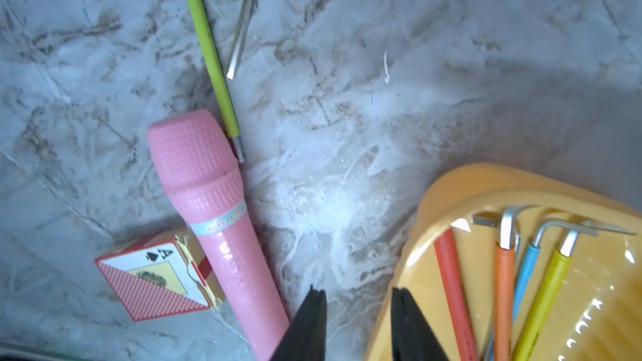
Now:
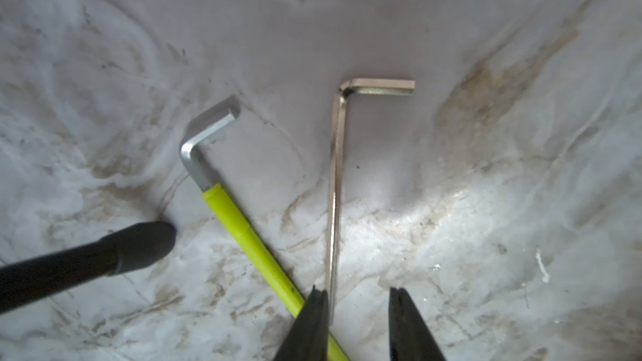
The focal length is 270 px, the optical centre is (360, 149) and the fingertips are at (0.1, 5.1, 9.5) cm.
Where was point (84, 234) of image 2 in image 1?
out of view
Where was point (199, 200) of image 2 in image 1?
out of view
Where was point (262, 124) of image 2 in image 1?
out of view
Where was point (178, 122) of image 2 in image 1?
out of view
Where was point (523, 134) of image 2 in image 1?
out of view
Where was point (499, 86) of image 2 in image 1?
out of view
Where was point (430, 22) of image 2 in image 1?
out of view
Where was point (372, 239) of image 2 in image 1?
[278, 8]
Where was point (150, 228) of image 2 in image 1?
out of view
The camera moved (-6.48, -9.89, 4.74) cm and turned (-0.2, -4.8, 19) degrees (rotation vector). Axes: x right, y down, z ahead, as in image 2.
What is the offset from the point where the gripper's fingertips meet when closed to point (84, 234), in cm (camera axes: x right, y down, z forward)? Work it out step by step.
Same point in image 1: out of view, so can't triangulate
Estimated depth ≈ 13.8 cm
Right of the camera ≈ -14.2 cm
Down from the camera ≈ 4.1 cm
From the fingertips = (right, down, depth) - fingertips = (-14.2, 4.1, 13.8) - (0.1, 5.1, 9.5) = (-14.3, -1.0, 4.3) cm
Between the fingers? no
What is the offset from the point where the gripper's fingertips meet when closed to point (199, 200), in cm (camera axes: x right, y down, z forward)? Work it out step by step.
Same point in image 1: out of view, so can't triangulate
Estimated depth ≈ 12.3 cm
Right of the camera = (x - centre x) × depth / focal length = (199 - 360) × 12.3 / 270 = -7.3 cm
Down from the camera = (y - centre y) × depth / focal length = (200 - 149) × 12.3 / 270 = 2.3 cm
From the fingertips = (right, down, depth) - fingertips = (-7.3, 2.3, 12.3) - (0.1, 5.1, 9.5) = (-7.4, -2.8, 2.8) cm
Between the fingers? no
